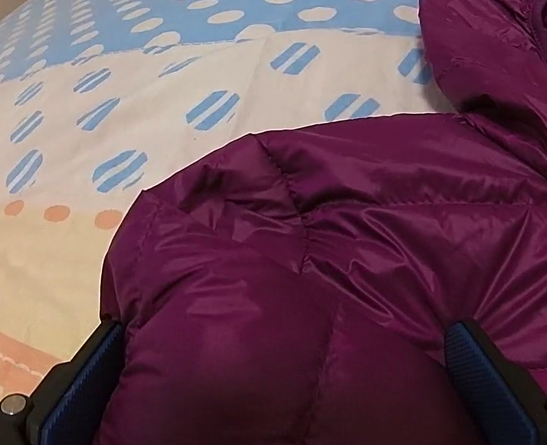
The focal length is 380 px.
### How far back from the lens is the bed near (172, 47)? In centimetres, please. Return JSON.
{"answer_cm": 25.4}

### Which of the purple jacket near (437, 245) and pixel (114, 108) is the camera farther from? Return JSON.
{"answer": "pixel (114, 108)"}

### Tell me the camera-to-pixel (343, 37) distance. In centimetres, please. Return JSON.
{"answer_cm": 22.7}

